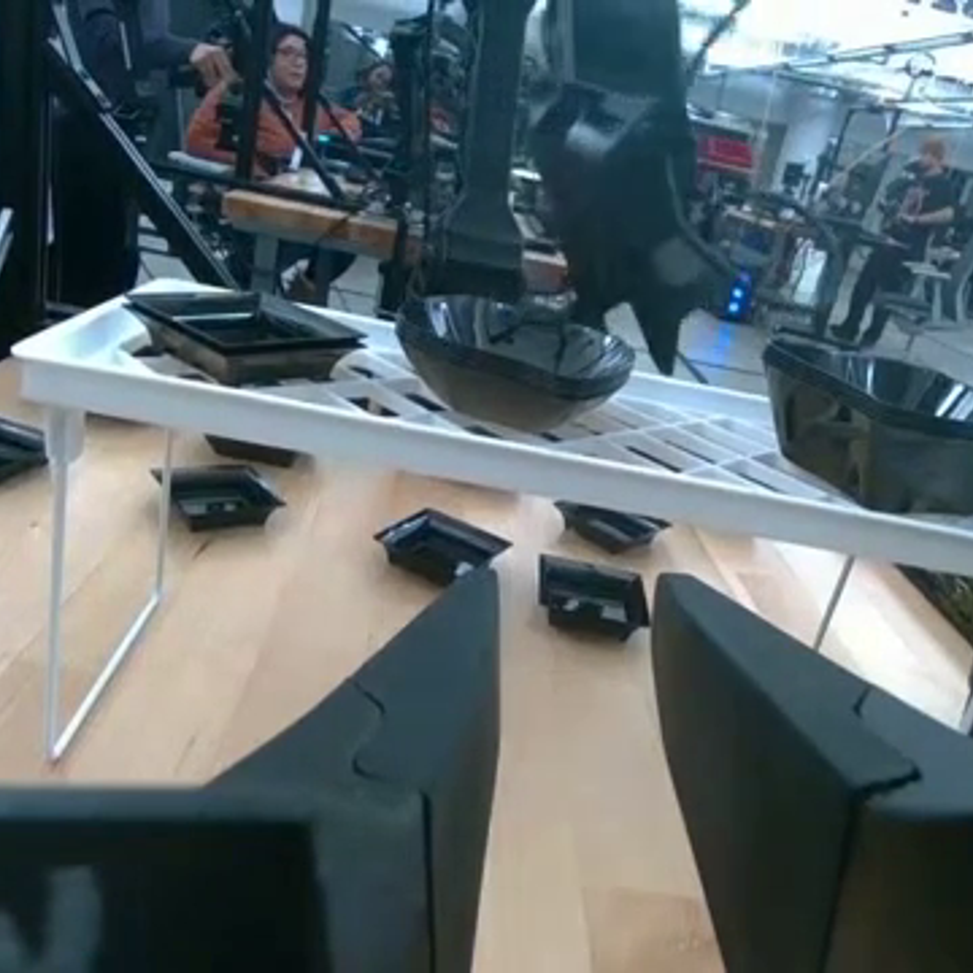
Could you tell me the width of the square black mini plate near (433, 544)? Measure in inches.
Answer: roughly 2.2 in
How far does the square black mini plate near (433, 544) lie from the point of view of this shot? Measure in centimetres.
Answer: roughly 49.1 cm
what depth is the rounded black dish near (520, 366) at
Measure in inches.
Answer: roughly 10.4 in
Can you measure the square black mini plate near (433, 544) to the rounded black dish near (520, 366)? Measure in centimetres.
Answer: roughly 24.1 cm
